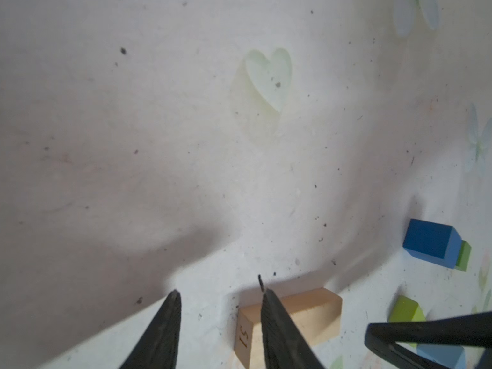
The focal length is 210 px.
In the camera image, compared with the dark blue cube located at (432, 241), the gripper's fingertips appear lower.
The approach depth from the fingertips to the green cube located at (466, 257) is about 0.13 m.
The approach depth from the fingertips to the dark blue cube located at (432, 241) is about 0.09 m.
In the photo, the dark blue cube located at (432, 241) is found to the right of the gripper.
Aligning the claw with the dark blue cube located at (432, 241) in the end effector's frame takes 0.19 m right and 0.04 m down.
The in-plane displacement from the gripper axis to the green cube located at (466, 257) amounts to 0.30 m right and 0.10 m down.
